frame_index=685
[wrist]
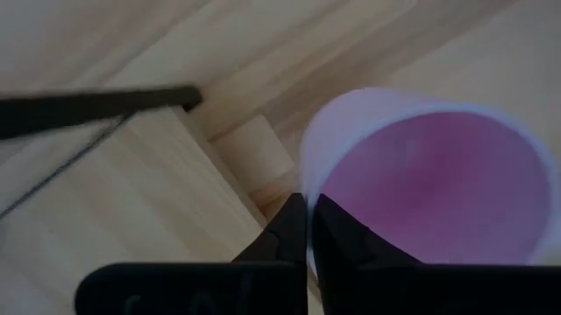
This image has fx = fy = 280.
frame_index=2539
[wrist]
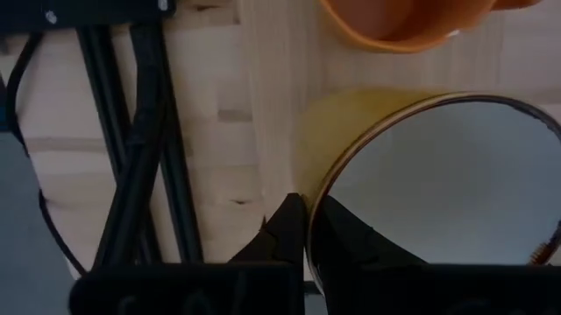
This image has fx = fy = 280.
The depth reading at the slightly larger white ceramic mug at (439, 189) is 5 inches.
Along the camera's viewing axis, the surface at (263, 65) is 9 inches out.
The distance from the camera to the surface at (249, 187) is 13 inches.
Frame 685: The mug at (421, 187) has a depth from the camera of 6 inches.
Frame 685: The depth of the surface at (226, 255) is 6 inches.
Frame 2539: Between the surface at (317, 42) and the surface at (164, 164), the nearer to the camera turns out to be the surface at (317, 42).
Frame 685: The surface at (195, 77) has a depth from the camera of 7 inches.
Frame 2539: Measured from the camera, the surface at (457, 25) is 5 inches away.
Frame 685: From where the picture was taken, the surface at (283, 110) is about 7 inches away.
